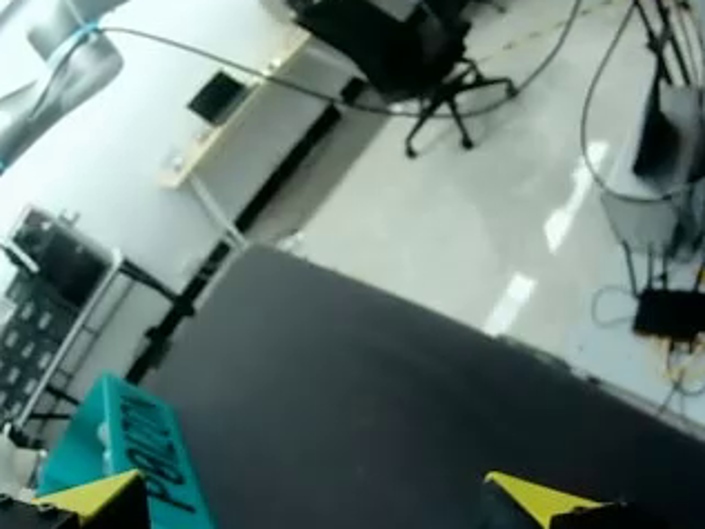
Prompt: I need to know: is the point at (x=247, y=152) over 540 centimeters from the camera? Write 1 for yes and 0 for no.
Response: 0

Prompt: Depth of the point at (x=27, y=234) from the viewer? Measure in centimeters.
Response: 233.8 centimeters.

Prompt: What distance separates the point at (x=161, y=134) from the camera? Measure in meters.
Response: 2.925 meters.

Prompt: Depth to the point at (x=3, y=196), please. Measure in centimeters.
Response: 244.8 centimeters.

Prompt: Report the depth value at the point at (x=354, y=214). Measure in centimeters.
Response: 250.5 centimeters.

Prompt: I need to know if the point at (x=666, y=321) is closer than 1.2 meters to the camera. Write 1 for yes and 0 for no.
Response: 1

